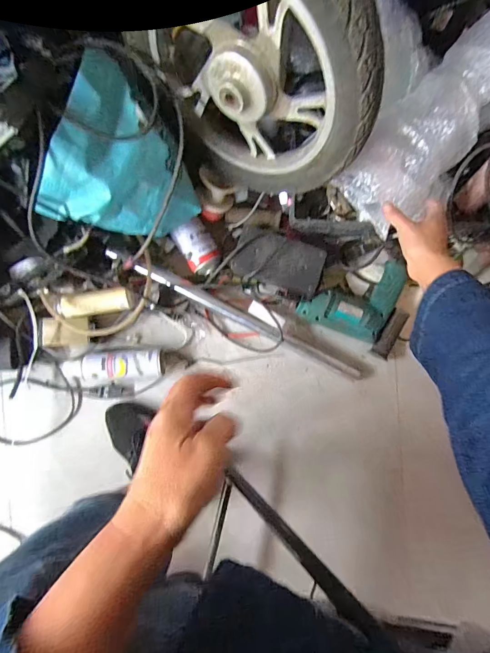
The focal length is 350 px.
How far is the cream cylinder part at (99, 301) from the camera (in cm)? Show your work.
Opposite edges: (56, 309), (133, 298)
True size ≈ 14.3 cm
Size in pixels = √((133 − 56)² + (309 − 298)²) = 78 px
Depth = focal length × true size ÷ size in pixels = 350 × 14.3 ÷ 78 = 64.2 cm
